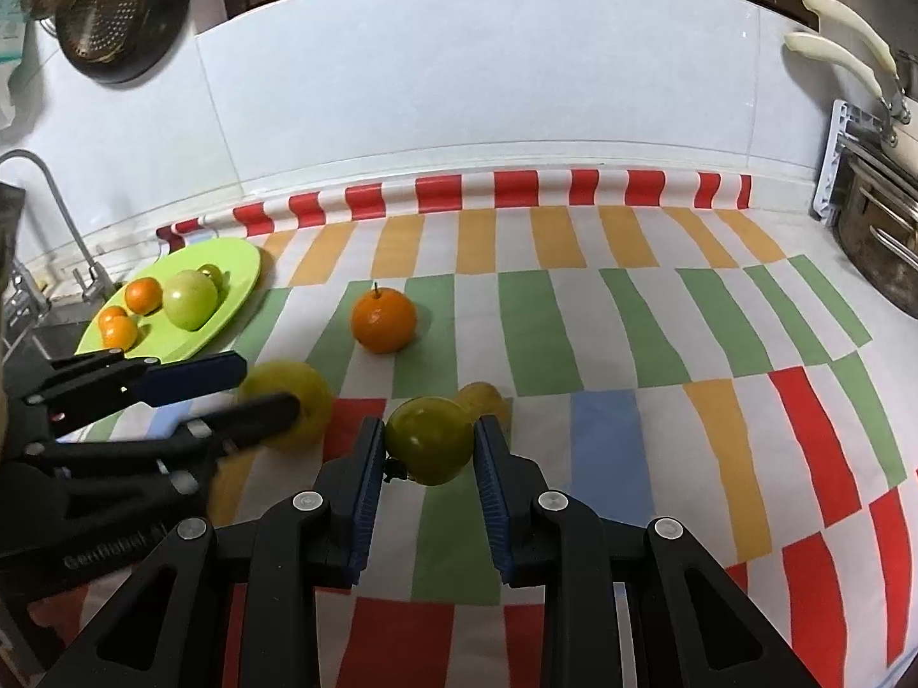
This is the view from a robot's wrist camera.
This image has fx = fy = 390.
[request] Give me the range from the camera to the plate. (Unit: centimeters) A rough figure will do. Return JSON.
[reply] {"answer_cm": 35}
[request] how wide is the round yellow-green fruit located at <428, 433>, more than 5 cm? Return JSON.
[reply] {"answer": false}
